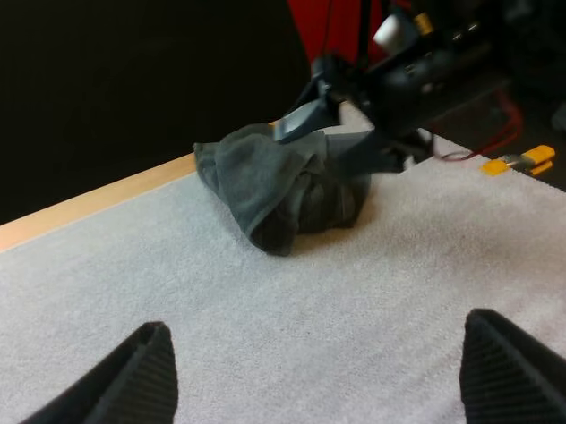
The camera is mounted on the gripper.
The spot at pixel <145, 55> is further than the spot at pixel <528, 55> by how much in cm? I'd say 72.1cm.
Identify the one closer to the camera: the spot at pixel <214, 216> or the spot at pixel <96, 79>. The spot at pixel <214, 216> is in front.
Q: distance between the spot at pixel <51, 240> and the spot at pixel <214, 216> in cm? It's about 19.4cm.
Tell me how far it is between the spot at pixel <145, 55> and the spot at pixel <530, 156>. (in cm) My estimate is 74.5cm.
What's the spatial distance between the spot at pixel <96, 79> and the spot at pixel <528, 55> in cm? Approximately 85.9cm.
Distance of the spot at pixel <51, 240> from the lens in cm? Depth: 66.4cm.
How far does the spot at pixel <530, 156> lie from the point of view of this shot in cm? That's 80.4cm.
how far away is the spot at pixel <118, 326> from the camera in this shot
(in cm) The spot at pixel <118, 326> sits about 54.6cm away.
